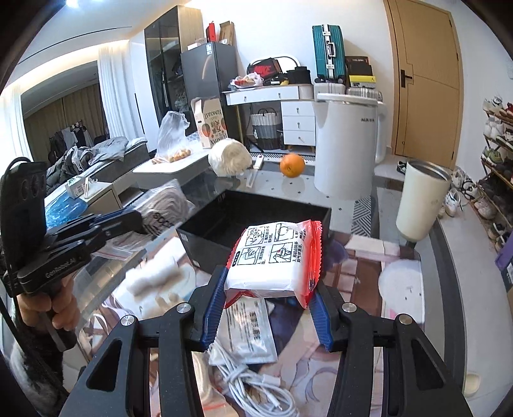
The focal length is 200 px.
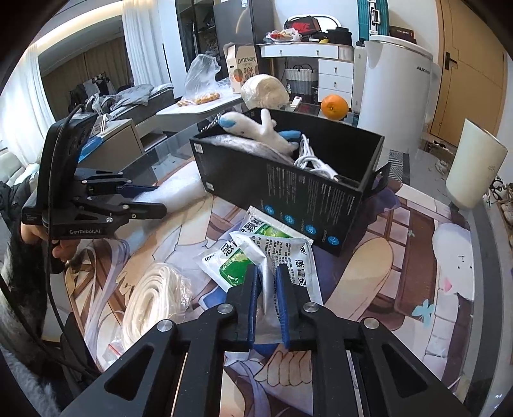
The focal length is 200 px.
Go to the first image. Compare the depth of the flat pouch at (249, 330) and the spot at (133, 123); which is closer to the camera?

Pretty sure it's the flat pouch at (249, 330).

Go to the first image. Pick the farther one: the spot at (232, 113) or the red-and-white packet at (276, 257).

the spot at (232, 113)

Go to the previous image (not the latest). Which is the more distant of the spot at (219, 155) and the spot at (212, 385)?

I'd go with the spot at (219, 155).

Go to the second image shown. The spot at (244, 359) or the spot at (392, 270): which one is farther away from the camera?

That's the spot at (392, 270).

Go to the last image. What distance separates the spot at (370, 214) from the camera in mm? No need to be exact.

It's 194 millimetres away.

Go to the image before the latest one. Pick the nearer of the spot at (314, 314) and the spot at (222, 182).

The spot at (314, 314), I think.

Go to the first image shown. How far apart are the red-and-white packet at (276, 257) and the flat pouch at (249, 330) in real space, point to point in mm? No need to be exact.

Approximately 131 millimetres.

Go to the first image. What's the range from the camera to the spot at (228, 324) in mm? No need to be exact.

Around 192 millimetres.

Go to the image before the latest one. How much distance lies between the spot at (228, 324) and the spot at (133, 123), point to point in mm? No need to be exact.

They're about 3878 millimetres apart.

